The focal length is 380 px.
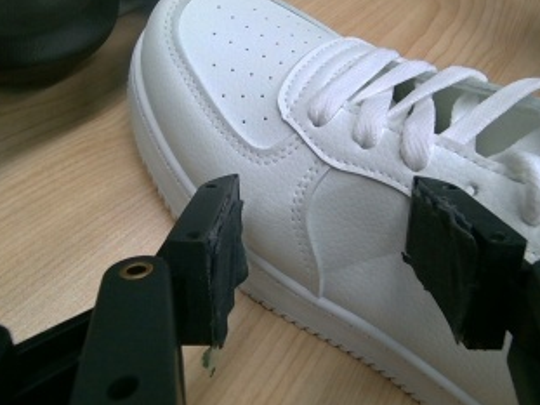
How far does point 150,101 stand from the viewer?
0.145 m

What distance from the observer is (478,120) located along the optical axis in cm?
10.9

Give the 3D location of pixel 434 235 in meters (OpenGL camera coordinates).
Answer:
(0.037, -0.007, -0.082)

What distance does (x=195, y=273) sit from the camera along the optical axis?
0.241 feet

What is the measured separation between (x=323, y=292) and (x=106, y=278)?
7.9 centimetres

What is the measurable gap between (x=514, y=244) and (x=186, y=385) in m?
0.116

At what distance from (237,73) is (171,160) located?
39 mm

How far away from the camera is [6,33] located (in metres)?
0.140

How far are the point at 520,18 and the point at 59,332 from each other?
421mm

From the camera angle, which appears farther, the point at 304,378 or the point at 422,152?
the point at 304,378

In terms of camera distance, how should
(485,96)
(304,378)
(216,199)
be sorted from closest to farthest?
1. (216,199)
2. (485,96)
3. (304,378)

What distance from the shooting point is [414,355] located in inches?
4.81

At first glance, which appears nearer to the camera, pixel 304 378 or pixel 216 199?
pixel 216 199

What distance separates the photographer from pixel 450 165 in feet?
0.331

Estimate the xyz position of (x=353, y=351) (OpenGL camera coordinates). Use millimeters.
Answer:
(33, -59, -147)

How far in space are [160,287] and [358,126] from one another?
74mm

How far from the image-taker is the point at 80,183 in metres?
0.159

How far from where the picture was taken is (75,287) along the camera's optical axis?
14.1cm

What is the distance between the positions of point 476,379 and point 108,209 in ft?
0.468

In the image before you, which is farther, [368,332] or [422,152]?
[368,332]

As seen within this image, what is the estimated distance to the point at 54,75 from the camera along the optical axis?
0.180 m

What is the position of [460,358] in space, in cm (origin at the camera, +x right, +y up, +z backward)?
(5.1, -4.2, -9.8)

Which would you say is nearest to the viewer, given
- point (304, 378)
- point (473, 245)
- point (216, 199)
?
point (473, 245)
